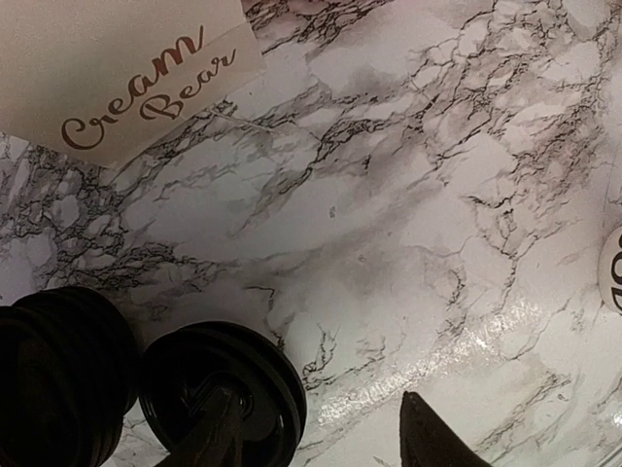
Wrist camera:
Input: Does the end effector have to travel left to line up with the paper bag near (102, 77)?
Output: Yes
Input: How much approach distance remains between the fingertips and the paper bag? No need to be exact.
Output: 56 millimeters
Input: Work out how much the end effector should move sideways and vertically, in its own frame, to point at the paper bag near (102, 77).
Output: Left 87 millimeters, up 104 millimeters
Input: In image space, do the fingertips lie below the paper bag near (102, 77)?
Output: Yes
